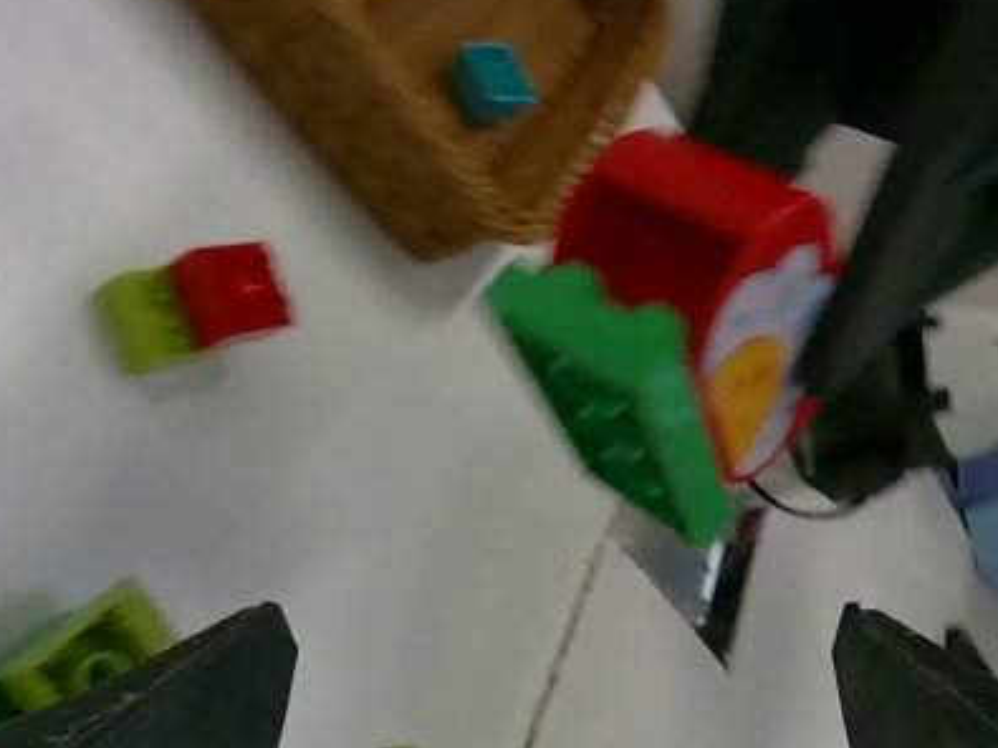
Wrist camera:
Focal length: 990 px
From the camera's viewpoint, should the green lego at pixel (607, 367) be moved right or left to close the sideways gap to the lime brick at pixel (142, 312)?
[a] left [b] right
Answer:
[a] left
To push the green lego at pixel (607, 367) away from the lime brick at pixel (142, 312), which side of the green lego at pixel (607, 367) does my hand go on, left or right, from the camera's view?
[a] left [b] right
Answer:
[a] left
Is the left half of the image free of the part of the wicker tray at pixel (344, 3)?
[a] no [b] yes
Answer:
[a] no
